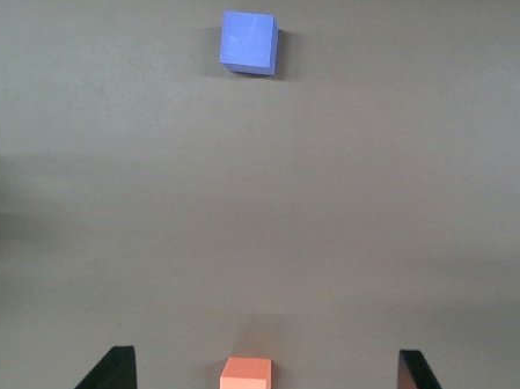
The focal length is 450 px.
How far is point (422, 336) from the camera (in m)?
0.617
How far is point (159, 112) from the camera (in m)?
0.594
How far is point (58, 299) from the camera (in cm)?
63.0
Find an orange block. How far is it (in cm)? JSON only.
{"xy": [247, 375], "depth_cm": 58.4}
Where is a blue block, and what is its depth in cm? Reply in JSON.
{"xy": [249, 34], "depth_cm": 52.6}
